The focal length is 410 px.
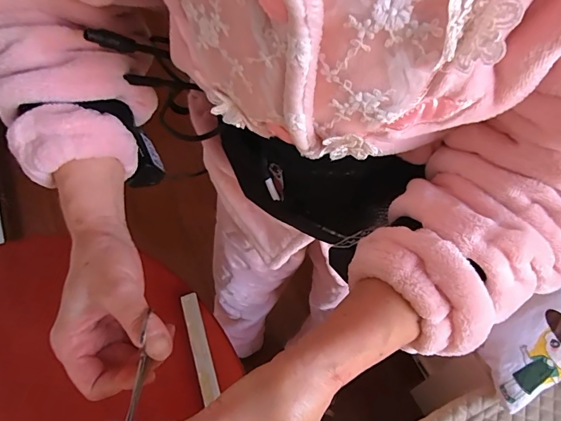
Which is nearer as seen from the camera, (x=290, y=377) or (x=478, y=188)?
(x=290, y=377)

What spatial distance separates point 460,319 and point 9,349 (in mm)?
485

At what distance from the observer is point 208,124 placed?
18.17 inches

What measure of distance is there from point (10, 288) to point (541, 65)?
0.565 metres

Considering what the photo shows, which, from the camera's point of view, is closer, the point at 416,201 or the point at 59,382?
the point at 416,201

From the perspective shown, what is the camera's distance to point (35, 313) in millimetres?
488

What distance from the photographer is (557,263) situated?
0.228 meters

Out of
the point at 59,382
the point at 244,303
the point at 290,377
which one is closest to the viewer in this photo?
the point at 290,377

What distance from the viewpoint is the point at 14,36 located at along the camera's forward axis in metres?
0.296

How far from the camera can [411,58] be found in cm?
17.5

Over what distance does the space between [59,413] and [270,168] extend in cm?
35.2

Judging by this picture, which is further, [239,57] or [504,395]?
[504,395]

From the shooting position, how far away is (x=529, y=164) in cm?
22.9

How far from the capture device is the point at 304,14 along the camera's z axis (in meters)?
0.161

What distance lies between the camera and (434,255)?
221mm

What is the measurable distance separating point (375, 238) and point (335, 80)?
4.14 inches

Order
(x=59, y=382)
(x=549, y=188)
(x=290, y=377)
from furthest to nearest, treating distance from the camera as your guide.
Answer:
(x=59, y=382)
(x=549, y=188)
(x=290, y=377)

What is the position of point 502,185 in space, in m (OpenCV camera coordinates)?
(0.130, -0.013, 0.238)

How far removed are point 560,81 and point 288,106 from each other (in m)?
0.126

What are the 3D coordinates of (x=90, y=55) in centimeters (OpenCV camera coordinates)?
(-13.4, -10.7, 30.9)

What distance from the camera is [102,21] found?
1.049 ft

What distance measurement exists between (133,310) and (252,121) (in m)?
0.136

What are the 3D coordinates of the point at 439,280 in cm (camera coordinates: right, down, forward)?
(8.8, 4.0, 21.8)
